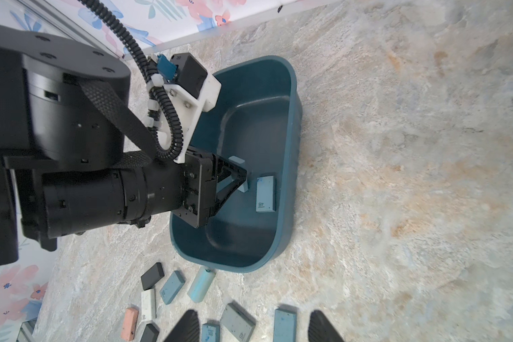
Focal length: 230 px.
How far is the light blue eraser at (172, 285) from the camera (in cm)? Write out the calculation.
True size ≈ 4.9 cm
Edge pixels: (162, 300), (181, 274)
Apparent size = √((181 − 162)² + (300 − 274)²) = 32 px
Distance from the camera = focal length × true size / apparent size = 230 × 4.9 / 32 = 35.2 cm
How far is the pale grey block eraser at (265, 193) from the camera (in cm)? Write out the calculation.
True size ≈ 4.5 cm
Edge pixels: (265, 176), (265, 211)
Apparent size = 211 − 176 = 35 px
Distance from the camera = focal length × true size / apparent size = 230 × 4.5 / 35 = 29.6 cm
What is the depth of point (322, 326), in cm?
8.1
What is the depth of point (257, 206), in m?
0.304
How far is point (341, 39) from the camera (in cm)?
31.0
